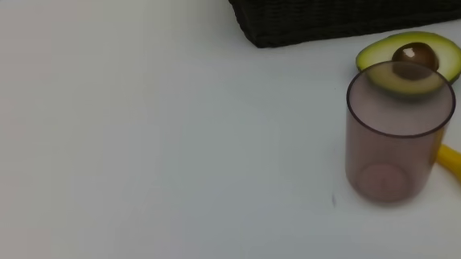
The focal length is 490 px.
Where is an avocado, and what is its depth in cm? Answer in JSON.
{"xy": [428, 50], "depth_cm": 41.2}
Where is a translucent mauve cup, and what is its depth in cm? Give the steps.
Pixel: (397, 121)
Opposite edges: (398, 201), (402, 62)
Size in the image = √((402 - 398)² + (201 - 62)²) = 139 px
Real size ≈ 10.0 cm
Depth = focal length · real size / size in the image = 490 · 10.0 / 139 = 35.3 cm
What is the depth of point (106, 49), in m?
0.492
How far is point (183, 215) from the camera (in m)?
0.377
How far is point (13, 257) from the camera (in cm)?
36.4
